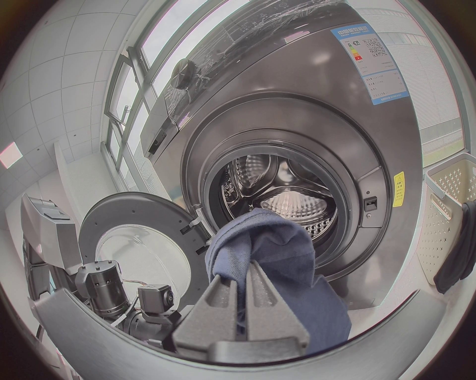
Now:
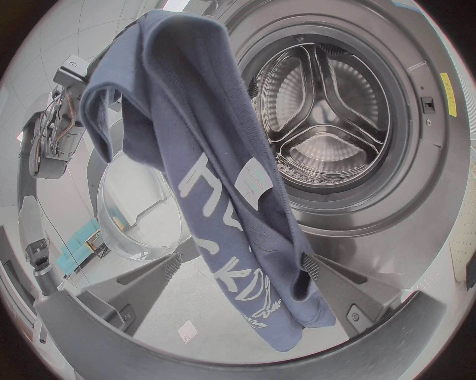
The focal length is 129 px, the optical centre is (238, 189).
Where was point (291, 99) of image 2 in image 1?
[259, 161]
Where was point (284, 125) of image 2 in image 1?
[254, 182]
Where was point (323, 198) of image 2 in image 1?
hidden
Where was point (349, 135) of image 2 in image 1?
[310, 190]
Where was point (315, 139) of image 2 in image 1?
[282, 195]
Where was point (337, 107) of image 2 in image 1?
[300, 172]
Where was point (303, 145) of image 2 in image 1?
[272, 200]
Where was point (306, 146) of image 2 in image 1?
[275, 201]
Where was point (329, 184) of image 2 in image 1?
hidden
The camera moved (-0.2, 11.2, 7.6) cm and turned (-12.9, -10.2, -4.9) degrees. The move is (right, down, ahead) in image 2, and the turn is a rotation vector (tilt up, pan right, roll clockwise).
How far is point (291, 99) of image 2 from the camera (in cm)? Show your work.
Match in image 1: (259, 161)
Lens distortion: too large to triangulate
Depth ~ 38.3 cm
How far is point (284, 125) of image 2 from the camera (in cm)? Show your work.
Match in image 1: (254, 182)
Lens distortion: too large to triangulate
Depth ~ 46.0 cm
